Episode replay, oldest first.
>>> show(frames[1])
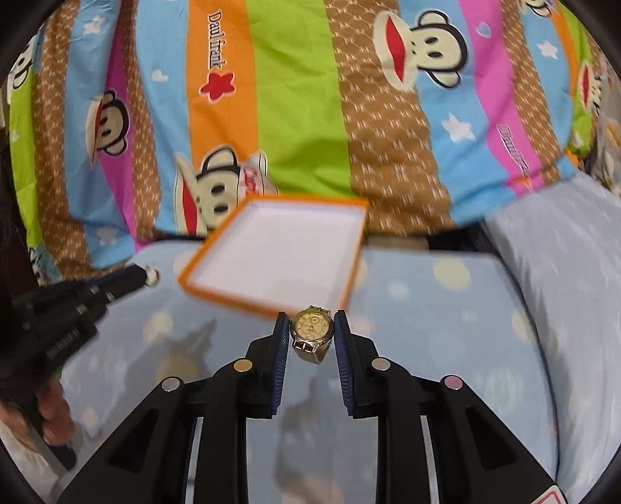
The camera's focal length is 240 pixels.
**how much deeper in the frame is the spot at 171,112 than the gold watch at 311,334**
Approx. 0.214 m.

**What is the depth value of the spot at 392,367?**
Approx. 0.072 m.

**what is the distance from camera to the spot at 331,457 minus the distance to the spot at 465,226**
Approx. -0.164 m.

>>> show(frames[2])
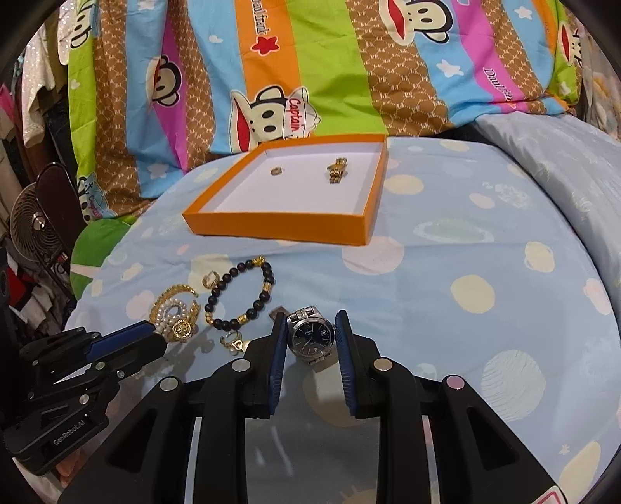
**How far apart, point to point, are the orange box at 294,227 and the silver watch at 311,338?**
Approx. 0.109 m.

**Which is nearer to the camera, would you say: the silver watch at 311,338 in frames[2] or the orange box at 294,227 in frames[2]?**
The silver watch.

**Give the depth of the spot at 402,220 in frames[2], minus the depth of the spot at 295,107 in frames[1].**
-0.133 m.

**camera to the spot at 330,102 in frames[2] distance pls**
Approx. 0.440 m.

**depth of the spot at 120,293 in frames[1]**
Approx. 0.127 m.

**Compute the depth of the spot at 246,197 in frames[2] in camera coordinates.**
Approx. 0.301 m.

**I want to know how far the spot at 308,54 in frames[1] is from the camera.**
Approx. 0.306 m.

